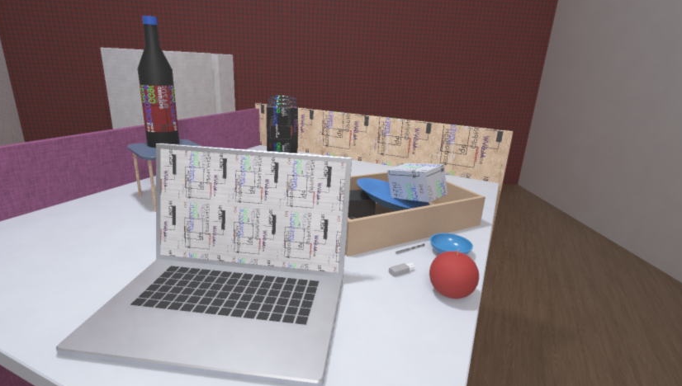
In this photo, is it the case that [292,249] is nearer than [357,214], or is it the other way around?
[292,249]

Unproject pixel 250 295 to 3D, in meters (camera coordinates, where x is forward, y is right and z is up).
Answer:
(0.585, -0.141, -0.161)

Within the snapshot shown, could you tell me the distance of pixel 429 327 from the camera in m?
0.55

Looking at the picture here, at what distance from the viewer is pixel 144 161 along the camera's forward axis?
1117 mm

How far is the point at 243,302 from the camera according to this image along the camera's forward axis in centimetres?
56.8

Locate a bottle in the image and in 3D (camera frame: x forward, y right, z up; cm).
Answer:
(157, 90), at (88.4, -43.4, 24.3)

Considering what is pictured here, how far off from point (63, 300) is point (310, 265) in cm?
38.1

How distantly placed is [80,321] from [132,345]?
11.9cm

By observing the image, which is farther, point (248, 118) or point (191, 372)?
point (248, 118)

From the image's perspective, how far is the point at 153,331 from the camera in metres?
0.50

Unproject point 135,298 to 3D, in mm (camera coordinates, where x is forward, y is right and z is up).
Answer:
(567, -310, -160)

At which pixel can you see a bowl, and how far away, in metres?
(450, 243), 0.801 metres

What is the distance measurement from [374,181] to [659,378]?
5.760ft

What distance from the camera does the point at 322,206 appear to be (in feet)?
2.08

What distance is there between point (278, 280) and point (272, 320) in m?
0.10

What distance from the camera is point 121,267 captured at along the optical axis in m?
0.67

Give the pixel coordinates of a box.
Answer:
[360,204]

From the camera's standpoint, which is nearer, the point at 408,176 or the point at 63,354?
the point at 63,354

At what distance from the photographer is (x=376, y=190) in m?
0.96

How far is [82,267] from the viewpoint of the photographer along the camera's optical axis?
2.165 feet
